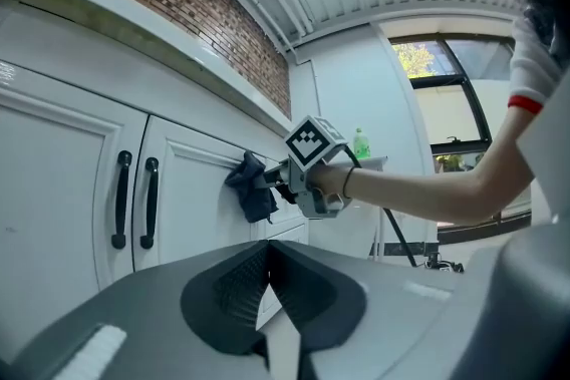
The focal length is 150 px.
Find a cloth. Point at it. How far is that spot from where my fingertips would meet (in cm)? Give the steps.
Where the fingertips would meet: pixel (284, 239), depth: about 11.0 cm
Cloth: pixel (258, 204), depth: about 32.2 cm
Forward = object depth - fingertip depth = 32.2 - 11.0 = 21.2 cm
Right of the fingertips: about -4.1 cm
Down from the fingertips: about 2.1 cm
Distance = sqrt(forward^2 + right^2 + down^2) = sqrt(21.2^2 + (-4.1)^2 + 2.1^2) = 21.7 cm
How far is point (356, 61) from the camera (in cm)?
144.2
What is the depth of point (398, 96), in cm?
117.5
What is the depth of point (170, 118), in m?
0.200
